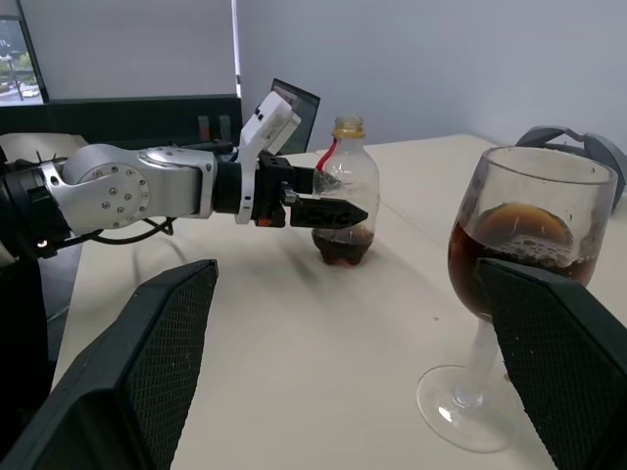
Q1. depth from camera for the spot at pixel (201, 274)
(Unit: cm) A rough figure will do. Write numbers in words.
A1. Nine centimetres

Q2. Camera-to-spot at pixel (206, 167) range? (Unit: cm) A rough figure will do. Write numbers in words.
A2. Thirty-one centimetres

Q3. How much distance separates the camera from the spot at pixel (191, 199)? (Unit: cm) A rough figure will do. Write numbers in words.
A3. Thirty-two centimetres

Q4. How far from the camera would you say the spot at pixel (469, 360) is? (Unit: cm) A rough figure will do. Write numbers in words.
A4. Twenty-seven centimetres

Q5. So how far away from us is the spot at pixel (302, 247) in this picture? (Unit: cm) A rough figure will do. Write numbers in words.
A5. Forty-one centimetres

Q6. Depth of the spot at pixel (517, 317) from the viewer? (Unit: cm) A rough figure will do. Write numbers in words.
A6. Eight centimetres

